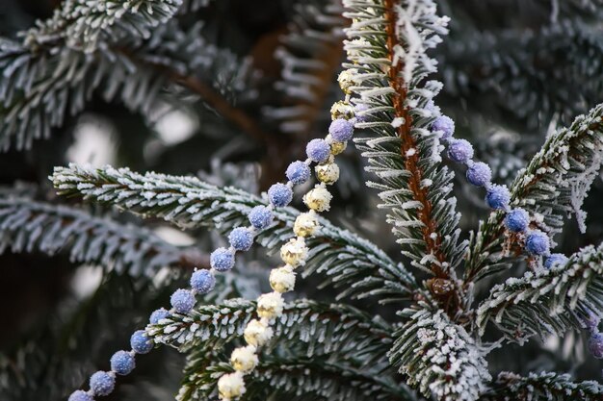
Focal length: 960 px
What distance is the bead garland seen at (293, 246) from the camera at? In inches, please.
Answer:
Approx. 13.0 inches.
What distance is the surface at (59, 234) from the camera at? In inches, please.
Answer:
Approx. 17.8 inches.
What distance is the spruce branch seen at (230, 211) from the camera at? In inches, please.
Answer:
Approx. 14.5 inches.
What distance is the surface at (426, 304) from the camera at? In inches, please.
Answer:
Approx. 14.0 inches.
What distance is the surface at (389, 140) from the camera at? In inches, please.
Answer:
Approx. 13.1 inches.
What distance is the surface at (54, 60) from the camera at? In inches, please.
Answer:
Approx. 17.9 inches.
